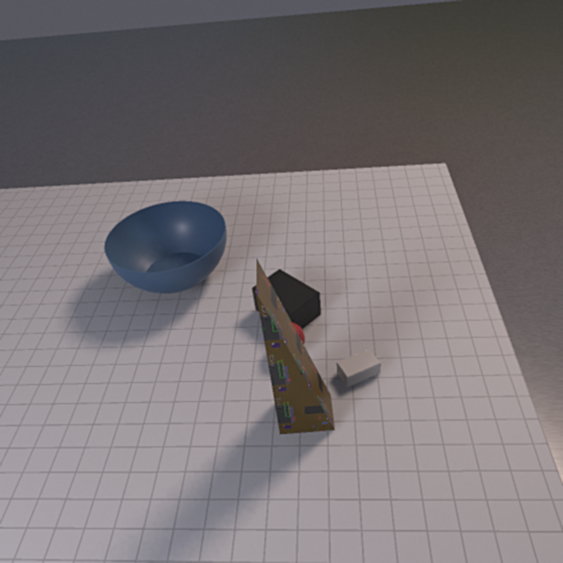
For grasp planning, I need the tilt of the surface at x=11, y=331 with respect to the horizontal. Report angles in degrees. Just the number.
0
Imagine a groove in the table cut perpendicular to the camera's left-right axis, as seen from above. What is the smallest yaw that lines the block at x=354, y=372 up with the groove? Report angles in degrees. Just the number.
70
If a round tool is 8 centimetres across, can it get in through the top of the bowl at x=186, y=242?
Yep
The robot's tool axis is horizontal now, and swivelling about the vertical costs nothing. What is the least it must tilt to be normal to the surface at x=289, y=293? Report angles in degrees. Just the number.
90
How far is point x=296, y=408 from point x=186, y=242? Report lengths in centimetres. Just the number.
37
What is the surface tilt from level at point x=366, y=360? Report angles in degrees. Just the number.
0
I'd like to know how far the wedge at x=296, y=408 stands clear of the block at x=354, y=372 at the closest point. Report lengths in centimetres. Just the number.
2
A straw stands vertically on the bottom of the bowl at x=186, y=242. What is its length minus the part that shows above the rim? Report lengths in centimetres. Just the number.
7
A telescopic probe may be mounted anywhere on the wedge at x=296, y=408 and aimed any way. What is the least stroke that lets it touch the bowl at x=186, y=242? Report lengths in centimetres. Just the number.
19
